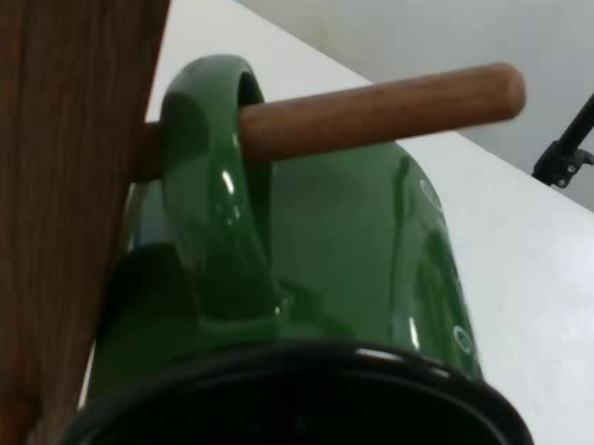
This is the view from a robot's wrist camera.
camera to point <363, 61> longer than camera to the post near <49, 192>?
yes
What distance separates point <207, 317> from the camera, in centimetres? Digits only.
13.9
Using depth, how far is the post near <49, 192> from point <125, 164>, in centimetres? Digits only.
1.3
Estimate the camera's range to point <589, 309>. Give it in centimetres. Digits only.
54.8
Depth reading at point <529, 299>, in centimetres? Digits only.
53.8
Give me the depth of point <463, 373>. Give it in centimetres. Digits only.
14.0
